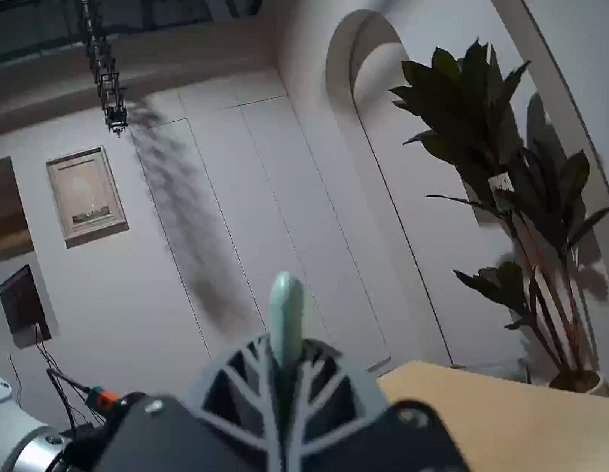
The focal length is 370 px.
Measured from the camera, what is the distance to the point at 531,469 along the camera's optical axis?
30.1cm

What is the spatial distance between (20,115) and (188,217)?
1.319 meters

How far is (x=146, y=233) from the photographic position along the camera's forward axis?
225.0 cm

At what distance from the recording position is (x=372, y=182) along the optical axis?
2.417m

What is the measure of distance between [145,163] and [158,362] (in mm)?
1287

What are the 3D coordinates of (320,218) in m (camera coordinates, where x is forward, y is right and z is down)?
(2.648, 0.119, -0.127)

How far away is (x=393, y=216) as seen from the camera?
2.425 metres

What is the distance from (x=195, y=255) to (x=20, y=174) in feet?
4.060

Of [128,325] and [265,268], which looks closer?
[128,325]

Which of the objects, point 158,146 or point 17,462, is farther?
point 158,146

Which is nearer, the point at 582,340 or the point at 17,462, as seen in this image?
the point at 17,462

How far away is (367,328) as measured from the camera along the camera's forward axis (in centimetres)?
258.8

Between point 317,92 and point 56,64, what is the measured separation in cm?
183.0

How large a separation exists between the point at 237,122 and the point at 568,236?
2.129 metres

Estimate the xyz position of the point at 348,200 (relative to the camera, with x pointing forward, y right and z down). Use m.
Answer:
(2.548, 0.312, -0.247)

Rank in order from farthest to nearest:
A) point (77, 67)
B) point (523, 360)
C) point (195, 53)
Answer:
1. point (195, 53)
2. point (77, 67)
3. point (523, 360)

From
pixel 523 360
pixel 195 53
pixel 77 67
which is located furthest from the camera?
pixel 195 53

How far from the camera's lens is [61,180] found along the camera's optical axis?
2.132 metres

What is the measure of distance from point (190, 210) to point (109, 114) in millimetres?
820

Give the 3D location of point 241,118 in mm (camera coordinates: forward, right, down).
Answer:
(2607, -451, -854)

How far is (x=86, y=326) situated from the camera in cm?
203.4

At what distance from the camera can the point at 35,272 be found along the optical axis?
2096 mm

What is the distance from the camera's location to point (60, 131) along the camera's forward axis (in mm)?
2183
